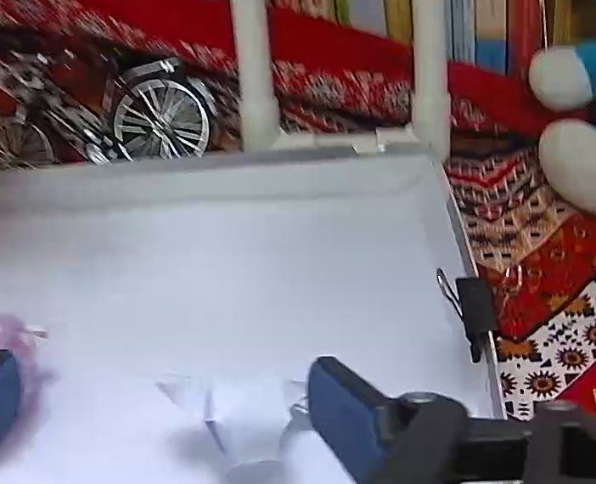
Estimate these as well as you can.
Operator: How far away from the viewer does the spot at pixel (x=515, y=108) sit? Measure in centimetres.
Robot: Around 40.8 cm.
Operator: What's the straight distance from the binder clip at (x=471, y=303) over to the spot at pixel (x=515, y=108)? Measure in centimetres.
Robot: Around 19.6 cm.
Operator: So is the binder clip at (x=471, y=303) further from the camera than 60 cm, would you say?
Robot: Nope.
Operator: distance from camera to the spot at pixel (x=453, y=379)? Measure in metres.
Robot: Around 0.267 m.
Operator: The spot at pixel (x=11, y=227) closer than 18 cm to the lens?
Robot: Nope.
